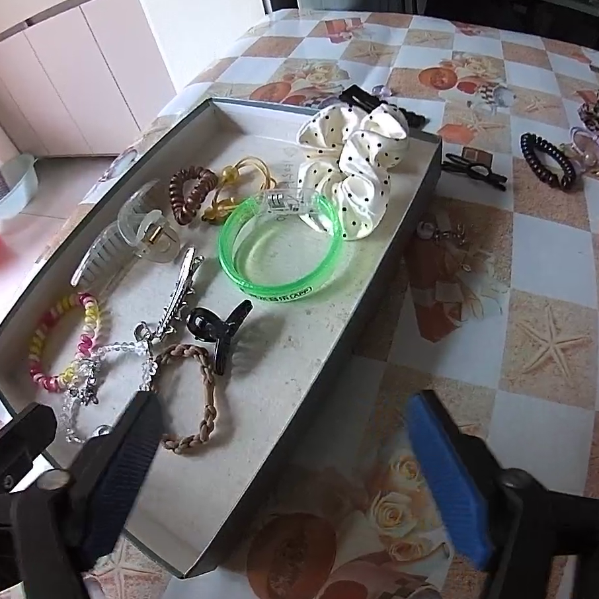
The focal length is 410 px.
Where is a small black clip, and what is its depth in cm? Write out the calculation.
Position in the image: (207, 326)
Endpoints: (188, 318), (233, 337)
Size in the image = √((233 − 188)² + (337 − 318)²) = 49 px
Real size ≈ 2.6 cm
Distance from the camera = focal length × real size / size in the image = 410 × 2.6 / 49 = 21.8 cm
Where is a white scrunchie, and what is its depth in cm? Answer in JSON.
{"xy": [351, 147], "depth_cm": 23.1}
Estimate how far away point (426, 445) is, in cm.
9.4
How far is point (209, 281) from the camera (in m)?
0.25
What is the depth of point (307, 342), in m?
0.22
